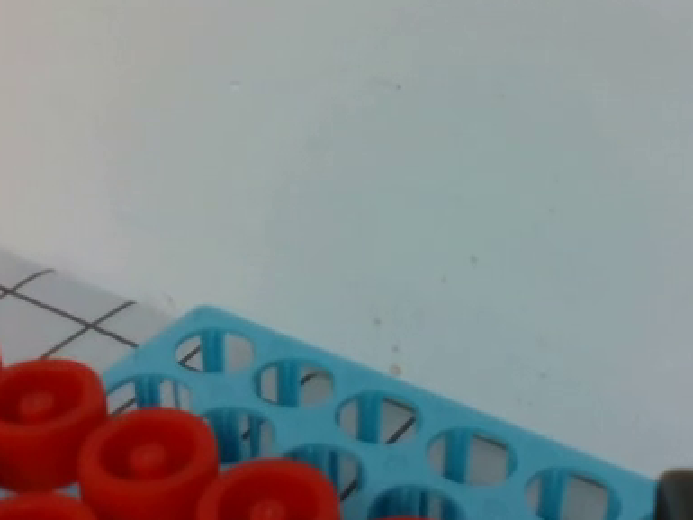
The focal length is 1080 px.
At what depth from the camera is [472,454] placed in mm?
341

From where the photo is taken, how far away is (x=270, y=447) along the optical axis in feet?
1.08

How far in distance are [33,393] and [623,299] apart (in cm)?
18.8

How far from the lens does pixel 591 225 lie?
0.35 meters

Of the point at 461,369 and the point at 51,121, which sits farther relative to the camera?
the point at 51,121

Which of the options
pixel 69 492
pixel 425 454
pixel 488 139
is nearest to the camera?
pixel 69 492

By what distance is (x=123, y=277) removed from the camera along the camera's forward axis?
1.600 ft

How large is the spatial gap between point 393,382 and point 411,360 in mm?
68

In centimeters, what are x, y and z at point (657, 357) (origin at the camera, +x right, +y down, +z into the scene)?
(10.3, 3.2, 35.7)

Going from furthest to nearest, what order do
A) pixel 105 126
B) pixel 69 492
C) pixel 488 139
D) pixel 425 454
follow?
pixel 105 126 → pixel 488 139 → pixel 425 454 → pixel 69 492

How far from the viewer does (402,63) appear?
1.192ft

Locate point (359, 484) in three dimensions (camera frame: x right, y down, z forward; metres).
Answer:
(0.004, 0.066, 0.318)

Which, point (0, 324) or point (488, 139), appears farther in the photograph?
point (0, 324)

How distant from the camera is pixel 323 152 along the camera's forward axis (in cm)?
39.7

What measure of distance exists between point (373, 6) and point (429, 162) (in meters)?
0.06

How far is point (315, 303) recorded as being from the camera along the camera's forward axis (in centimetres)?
43.2

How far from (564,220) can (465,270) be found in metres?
0.05

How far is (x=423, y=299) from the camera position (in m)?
0.40

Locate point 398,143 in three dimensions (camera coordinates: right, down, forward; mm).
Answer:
(18, -41, 377)

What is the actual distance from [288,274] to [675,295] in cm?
15.7

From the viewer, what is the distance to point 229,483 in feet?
0.74

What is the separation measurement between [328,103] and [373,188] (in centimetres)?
3.4

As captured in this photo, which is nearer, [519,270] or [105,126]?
[519,270]
